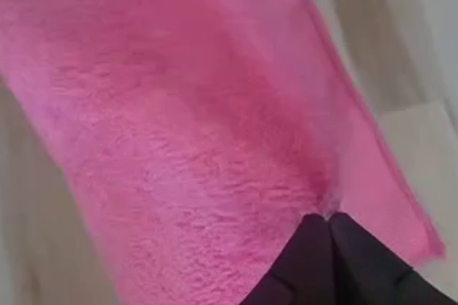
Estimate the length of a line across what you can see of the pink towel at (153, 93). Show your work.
True size: about 13.8 cm
Edge pixels: (49, 149), (314, 9)
Size in pixels = sqrt((314 - 49)^2 + (149 - 9)^2) = 300 px
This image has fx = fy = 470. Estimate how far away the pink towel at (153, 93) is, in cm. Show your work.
Depth = focal length * true size / size in pixels = 470 * 13.8 / 300 = 21.6 cm
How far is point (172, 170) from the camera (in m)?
0.20
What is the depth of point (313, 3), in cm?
23.0
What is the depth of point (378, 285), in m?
0.07
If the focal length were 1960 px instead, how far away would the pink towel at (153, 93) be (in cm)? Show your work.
Depth = focal length * true size / size in pixels = 1960 * 13.8 / 300 = 90.2 cm
